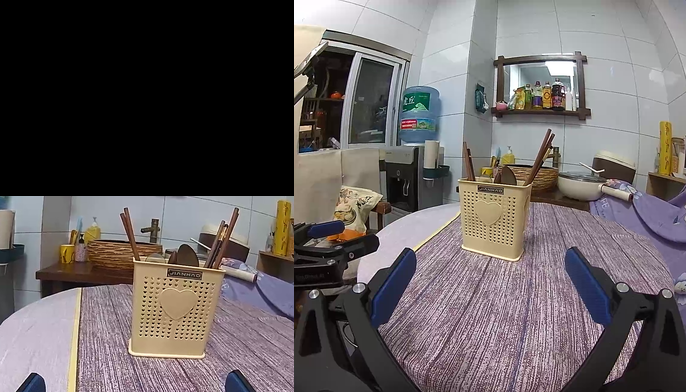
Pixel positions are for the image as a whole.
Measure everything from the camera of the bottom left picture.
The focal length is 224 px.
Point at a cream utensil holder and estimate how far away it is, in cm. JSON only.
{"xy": [174, 315], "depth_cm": 34.1}
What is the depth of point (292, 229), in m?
1.095
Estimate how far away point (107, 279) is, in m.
0.969
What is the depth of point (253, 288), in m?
0.890
